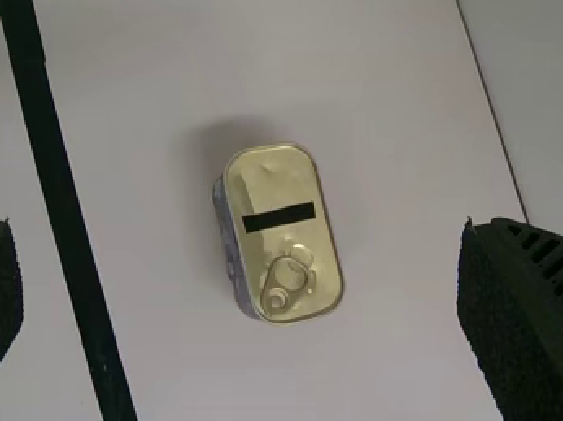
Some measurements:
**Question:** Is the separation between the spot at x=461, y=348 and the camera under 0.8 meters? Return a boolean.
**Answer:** True

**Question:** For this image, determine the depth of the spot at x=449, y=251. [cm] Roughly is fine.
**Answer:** Close to 45 centimeters.

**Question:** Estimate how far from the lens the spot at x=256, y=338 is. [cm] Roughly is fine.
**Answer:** Looks like 39 centimeters.

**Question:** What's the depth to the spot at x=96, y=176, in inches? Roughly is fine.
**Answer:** 15 inches, roughly.

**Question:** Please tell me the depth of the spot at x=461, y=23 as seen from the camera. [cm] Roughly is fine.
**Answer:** It's roughly 48 centimeters from the lens.

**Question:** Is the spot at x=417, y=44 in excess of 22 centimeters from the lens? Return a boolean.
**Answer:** True

